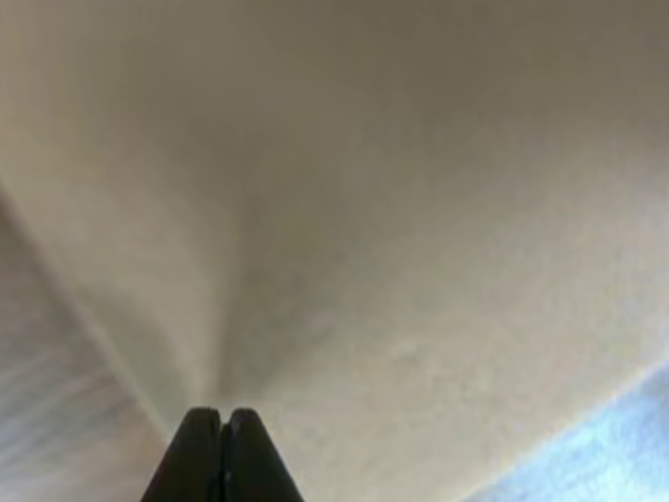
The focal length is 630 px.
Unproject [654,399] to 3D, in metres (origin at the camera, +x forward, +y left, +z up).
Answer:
(0.316, -0.142, -0.067)

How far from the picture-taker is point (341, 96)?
21.7 cm

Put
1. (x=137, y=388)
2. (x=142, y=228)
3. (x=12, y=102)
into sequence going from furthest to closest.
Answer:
(x=137, y=388), (x=142, y=228), (x=12, y=102)

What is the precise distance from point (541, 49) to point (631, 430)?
0.18m

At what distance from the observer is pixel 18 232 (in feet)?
0.66

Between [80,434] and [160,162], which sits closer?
[160,162]

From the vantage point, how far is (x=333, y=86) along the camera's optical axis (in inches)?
8.49

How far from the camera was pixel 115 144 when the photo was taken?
19.7cm

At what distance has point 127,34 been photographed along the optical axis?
0.624 ft

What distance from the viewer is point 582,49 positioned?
24.6 cm

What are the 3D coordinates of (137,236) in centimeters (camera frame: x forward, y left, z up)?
(20.6, 6.7, 0.5)

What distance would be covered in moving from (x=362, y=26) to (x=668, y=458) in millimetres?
253

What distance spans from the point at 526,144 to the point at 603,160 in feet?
0.12

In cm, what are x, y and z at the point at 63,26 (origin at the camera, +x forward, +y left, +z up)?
(18.4, 8.5, 7.0)

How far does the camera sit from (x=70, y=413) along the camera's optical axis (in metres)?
0.23

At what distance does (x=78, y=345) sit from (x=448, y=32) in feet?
0.56

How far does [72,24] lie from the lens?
0.605 feet

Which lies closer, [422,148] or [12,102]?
[12,102]

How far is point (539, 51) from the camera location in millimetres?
240

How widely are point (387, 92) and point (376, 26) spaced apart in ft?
0.07

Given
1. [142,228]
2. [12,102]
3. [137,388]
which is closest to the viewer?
[12,102]

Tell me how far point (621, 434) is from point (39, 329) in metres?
0.26
